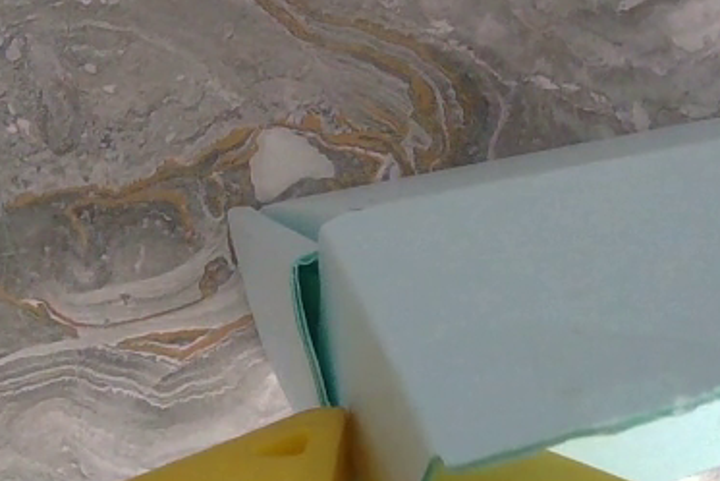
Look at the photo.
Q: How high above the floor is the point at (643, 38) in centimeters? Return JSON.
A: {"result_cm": 0.0}
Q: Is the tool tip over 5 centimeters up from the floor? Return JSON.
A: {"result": true}
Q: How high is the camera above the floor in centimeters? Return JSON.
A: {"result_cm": 19.6}
